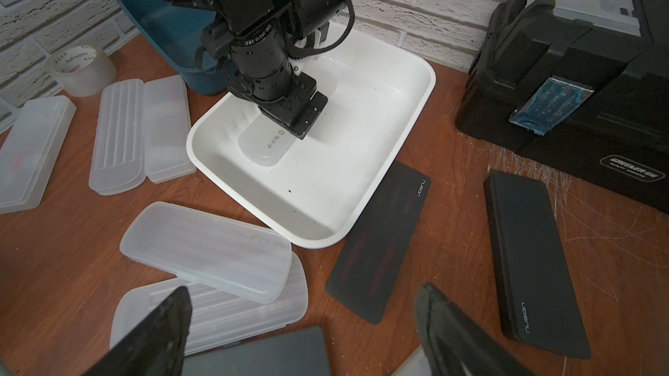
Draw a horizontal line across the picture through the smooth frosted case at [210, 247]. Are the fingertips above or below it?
In the picture, the fingertips are below the smooth frosted case at [210, 247].
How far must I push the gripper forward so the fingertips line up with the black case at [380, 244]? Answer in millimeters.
Close to 171 millimeters.
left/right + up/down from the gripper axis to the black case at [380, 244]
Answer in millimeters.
The gripper should go 93 millimeters to the right and 140 millimeters down.
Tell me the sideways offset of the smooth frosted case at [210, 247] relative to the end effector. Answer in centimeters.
12.1 centimeters to the left, approximately.
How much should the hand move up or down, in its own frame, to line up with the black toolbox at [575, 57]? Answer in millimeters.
It's 61 millimeters up in the gripper's frame.
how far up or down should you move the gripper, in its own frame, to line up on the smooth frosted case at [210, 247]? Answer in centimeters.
The gripper should go 14.2 centimeters down.
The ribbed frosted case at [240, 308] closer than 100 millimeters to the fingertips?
no
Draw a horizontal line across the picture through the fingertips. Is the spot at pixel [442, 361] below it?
Yes.
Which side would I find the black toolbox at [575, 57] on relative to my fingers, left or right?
Going by the photo, right.
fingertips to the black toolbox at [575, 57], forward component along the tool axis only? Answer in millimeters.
226 millimeters from the fingertips.
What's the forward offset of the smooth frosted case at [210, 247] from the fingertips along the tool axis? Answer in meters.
Around 0.167 meters forward.
